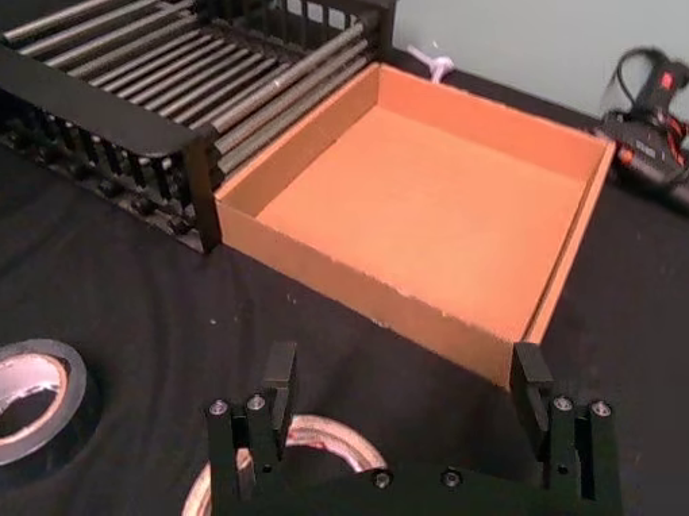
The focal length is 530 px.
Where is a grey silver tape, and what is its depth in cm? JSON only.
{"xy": [46, 370], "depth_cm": 25.2}
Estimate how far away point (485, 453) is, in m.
0.252
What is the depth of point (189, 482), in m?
0.235
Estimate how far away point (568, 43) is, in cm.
47.1
